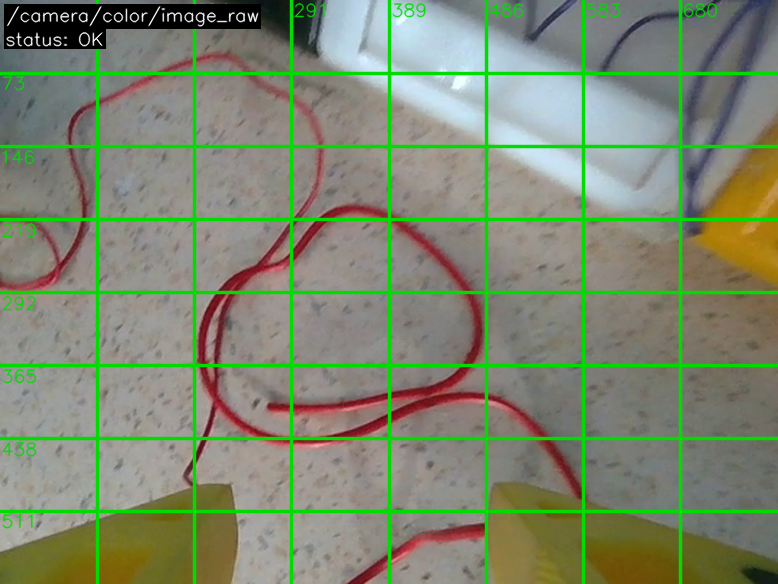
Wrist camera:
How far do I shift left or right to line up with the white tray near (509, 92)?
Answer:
right 41 mm
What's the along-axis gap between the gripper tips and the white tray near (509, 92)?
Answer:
96 mm
